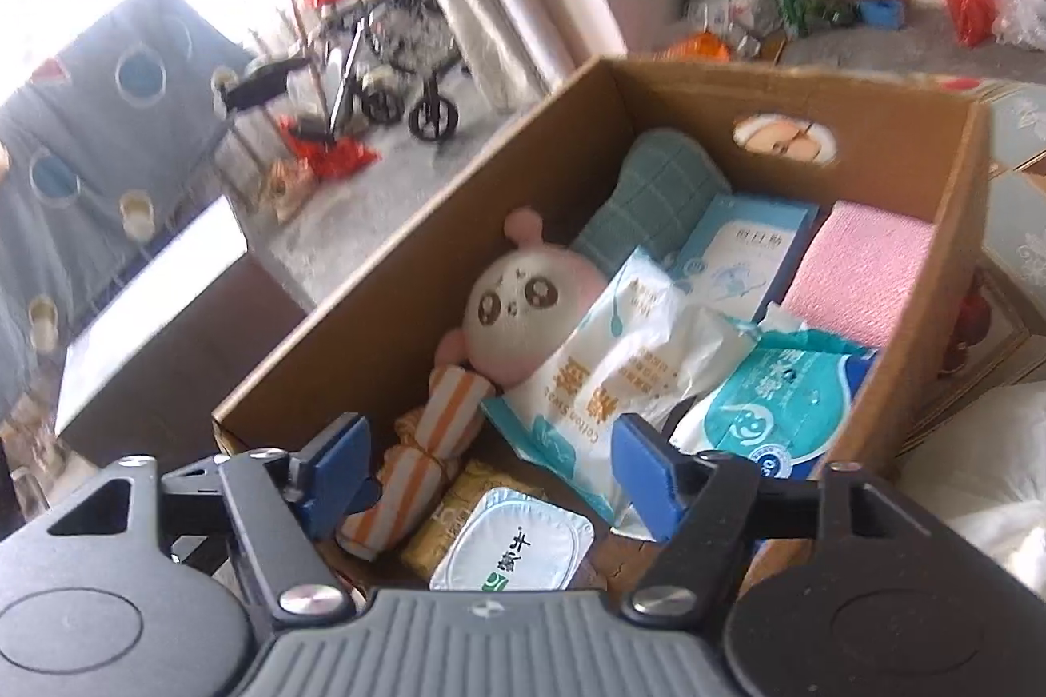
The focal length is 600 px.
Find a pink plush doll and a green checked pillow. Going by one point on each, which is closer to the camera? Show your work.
Pink plush doll: pixel (528, 302), depth ≈ 35.2 cm
Green checked pillow: pixel (664, 182), depth ≈ 39.8 cm
Comparison: 35.2 < 39.8
Closer: pink plush doll
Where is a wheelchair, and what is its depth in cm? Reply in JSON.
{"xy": [391, 70], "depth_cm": 210.0}
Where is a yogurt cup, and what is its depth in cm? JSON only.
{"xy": [520, 550], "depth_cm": 25.5}
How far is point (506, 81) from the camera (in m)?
1.75
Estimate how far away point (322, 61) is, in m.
2.00
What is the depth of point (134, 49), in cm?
188.7
